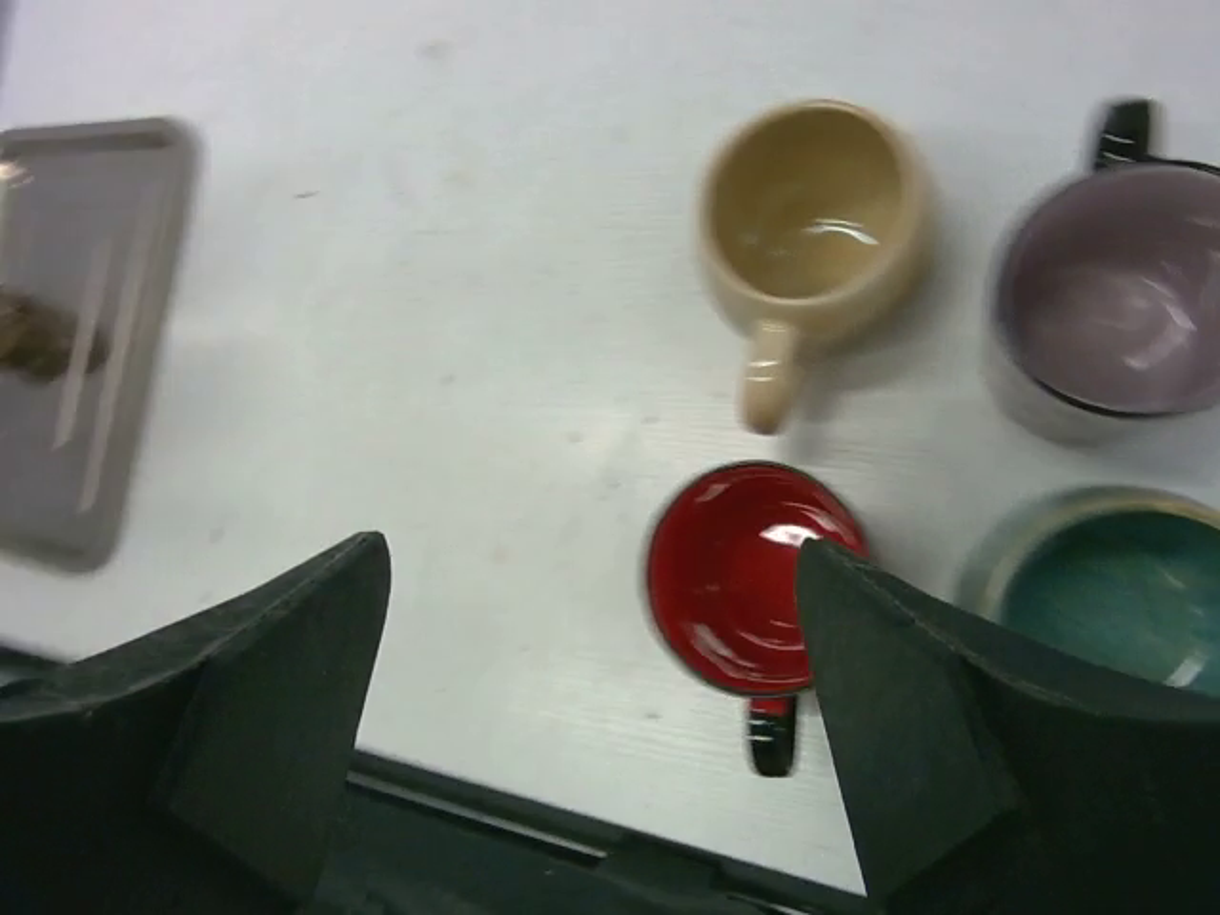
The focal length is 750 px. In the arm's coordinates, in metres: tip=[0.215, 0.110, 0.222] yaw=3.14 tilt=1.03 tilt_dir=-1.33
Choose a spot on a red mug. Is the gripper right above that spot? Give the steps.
Red mug: at (731, 534)
Where the gripper would land: (772, 546)
Error right in the image: about -0.015 m
Error up in the image: about 0.005 m
Image right, in the arm's axes = (cos(yaw), sin(yaw)) = (cos(3.14), sin(3.14)) = (-1.000, 0.002)
Image up, in the arm's axes = (-sin(yaw), cos(yaw)) = (-0.002, -1.000)
Move = error right * image right + error up * image up = -0.015 * (-1.000, 0.002) + 0.005 * (-0.002, -1.000) = (0.015, -0.005) m
Goal = tip + move = (0.215, 0.110) + (0.015, -0.005) = (0.230, 0.105) m
Length of the move = sqrt(0.015^2 + (-0.005)^2) = 0.016 m
Lined up (within 0.02 m)? 0.016 < 0.02, so yes
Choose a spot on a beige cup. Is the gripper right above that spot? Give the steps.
Beige cup: at (814, 210)
Where the gripper would land: (772, 546)
Error right in the image: about 0.026 m
Error up in the image: about 0.152 m
Image right, in the arm's axes = (cos(yaw), sin(yaw)) = (cos(3.14), sin(3.14)) = (-1.000, 0.002)
Image up, in the arm's axes = (-sin(yaw), cos(yaw)) = (-0.002, -1.000)
Move = error right * image right + error up * image up = 0.026 * (-1.000, 0.002) + 0.152 * (-0.002, -1.000) = (-0.026, -0.152) m
Goal = tip + move = (0.215, 0.110) + (-0.026, -0.152) = (0.189, -0.042) m
Length of the move = sqrt((-0.026)^2 + (-0.152)^2) = 0.154 m
Lined up (within 0.02 m)? 0.154 >= 0.02, so no
